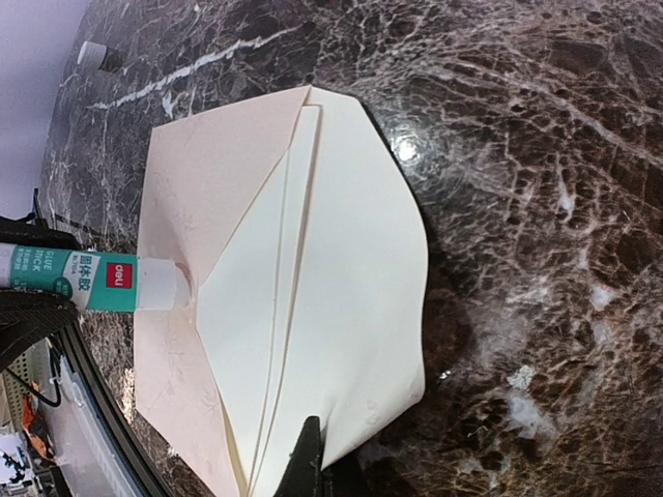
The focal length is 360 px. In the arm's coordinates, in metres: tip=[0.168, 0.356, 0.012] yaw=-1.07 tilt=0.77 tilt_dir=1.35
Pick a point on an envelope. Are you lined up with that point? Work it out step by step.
Envelope: pixel (277, 196)
Going straight down, the gripper lands at: (329, 425)
Error right in the picture ≈ -0.018 m
Error up in the picture ≈ 0.068 m
Picture right, in the arm's axes = (cos(yaw), sin(yaw)) = (cos(-1.07), sin(-1.07)) = (0.480, -0.877)
Picture up, in the arm's axes = (-sin(yaw), cos(yaw)) = (0.877, 0.480)
Move = error right × picture right + error up × picture up = -0.018 × (0.480, -0.877) + 0.068 × (0.877, 0.480) = (0.051, 0.048) m
New position = tip + move = (0.168, 0.356) + (0.051, 0.048) = (0.219, 0.404) m
Distance to move = √(0.051² + 0.048²) = 0.070 m
Lined up (within 0.02 m)? 0.070 ≥ 0.02, so no
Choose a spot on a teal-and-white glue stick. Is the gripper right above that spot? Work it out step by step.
Teal-and-white glue stick: pixel (99, 282)
Going straight down, the gripper lands at: (329, 425)
Error right in the picture ≈ -0.076 m
Error up in the picture ≈ 0.040 m
Picture right, in the arm's axes = (cos(yaw), sin(yaw)) = (cos(-1.07), sin(-1.07)) = (0.480, -0.877)
Picture up, in the arm's axes = (-sin(yaw), cos(yaw)) = (0.877, 0.480)
Move = error right × picture right + error up × picture up = -0.076 × (0.480, -0.877) + 0.040 × (0.877, 0.480) = (-0.001, 0.086) m
New position = tip + move = (0.168, 0.356) + (-0.001, 0.086) = (0.167, 0.442) m
Distance to move = √((-0.001)² + 0.086²) = 0.086 m
Lined up (within 0.02 m)? 0.086 ≥ 0.02, so no
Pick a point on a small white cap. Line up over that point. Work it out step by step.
Small white cap: pixel (93, 52)
Going straight down, the gripper lands at: (329, 425)
Error right in the picture ≈ -0.251 m
Error up in the picture ≈ 0.235 m
Picture right, in the arm's axes = (cos(yaw), sin(yaw)) = (cos(-1.07), sin(-1.07)) = (0.480, -0.877)
Picture up, in the arm's axes = (-sin(yaw), cos(yaw)) = (0.877, 0.480)
Move = error right × picture right + error up × picture up = -0.251 × (0.480, -0.877) + 0.235 × (0.877, 0.480) = (0.086, 0.333) m
New position = tip + move = (0.168, 0.356) + (0.086, 0.333) = (0.254, 0.689) m
Distance to move = √(0.086² + 0.333²) = 0.344 m
Already lined up (within 0.02 m)? 0.344 ≥ 0.02, so no
